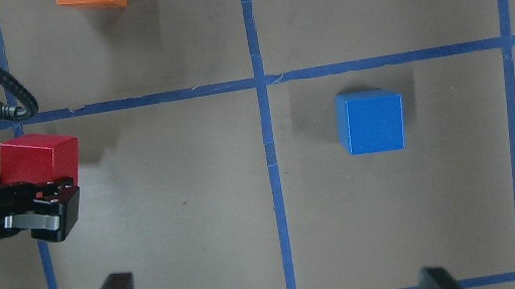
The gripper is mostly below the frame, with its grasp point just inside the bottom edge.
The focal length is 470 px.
L/R offset from the fingertips to the red block ... left by 0.178 m
forward TCP travel left to the red block ... 0.217 m
